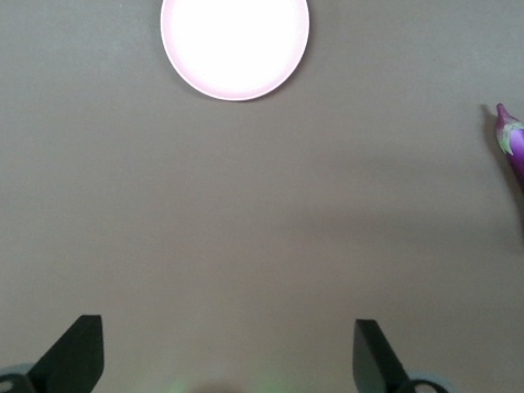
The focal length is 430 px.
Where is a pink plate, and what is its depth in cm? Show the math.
Position in the image: (236, 22)
Edge pixels: (160, 22), (309, 22)
Span in the image = 309 - 160 = 149 px
Real span ~ 19.9 cm
Depth = focal length * real span / span in the image = 430 * 19.9 / 149 = 57.4 cm
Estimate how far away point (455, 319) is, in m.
0.682
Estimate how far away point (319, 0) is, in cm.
58.0
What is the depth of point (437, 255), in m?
0.660
